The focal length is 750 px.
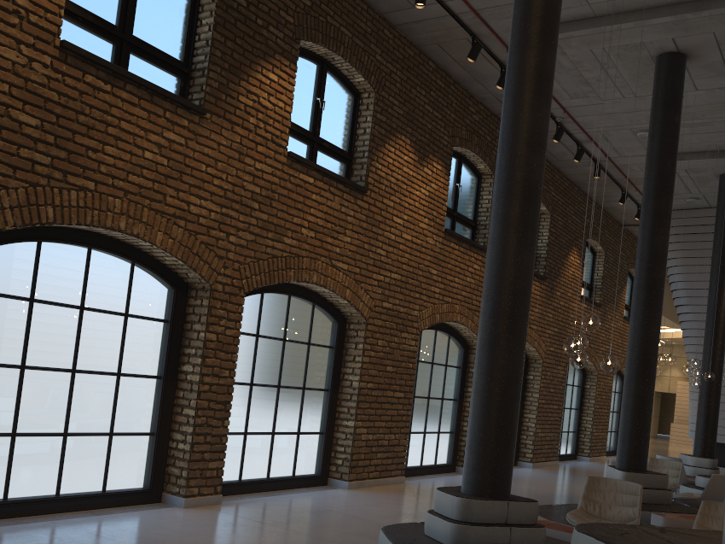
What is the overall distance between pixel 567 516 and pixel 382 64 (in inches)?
243

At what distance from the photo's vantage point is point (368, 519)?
25.4 feet

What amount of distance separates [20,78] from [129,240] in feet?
5.37

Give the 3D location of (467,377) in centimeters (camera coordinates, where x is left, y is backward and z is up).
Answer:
(-185, -1310, -186)

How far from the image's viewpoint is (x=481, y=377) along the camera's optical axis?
562 centimetres

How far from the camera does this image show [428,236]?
1125 centimetres

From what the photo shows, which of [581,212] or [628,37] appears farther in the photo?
[581,212]

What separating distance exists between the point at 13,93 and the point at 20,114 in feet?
0.51

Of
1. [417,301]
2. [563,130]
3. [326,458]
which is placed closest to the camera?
[326,458]

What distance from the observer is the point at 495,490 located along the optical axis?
5.45 meters

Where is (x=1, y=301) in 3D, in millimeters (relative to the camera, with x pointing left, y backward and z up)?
(2937, -6168, -240)

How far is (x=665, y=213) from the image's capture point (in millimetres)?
9475

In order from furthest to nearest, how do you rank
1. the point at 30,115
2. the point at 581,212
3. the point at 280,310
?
the point at 581,212 > the point at 280,310 > the point at 30,115

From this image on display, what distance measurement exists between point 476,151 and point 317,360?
484 centimetres

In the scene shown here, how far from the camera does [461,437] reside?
1294 cm

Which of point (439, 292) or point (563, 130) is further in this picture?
point (563, 130)

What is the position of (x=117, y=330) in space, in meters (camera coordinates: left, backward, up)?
(2.31, -7.10, -0.56)

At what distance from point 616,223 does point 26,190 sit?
16.1 metres

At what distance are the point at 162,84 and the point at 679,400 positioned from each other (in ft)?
107

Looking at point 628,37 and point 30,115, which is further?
point 628,37

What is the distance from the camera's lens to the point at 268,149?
830cm

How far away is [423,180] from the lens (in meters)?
11.1

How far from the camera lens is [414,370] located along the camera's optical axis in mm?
11011
